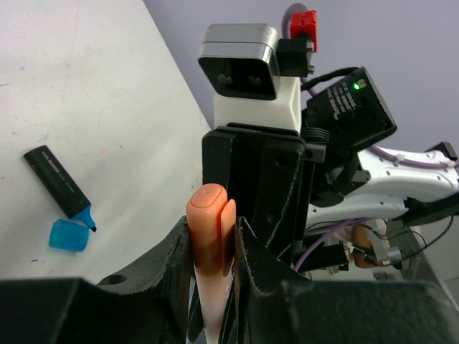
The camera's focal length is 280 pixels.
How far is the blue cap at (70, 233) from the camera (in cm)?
25.1
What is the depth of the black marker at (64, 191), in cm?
26.9
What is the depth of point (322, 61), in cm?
60.1
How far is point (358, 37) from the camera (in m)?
0.57
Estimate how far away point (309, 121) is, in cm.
23.5
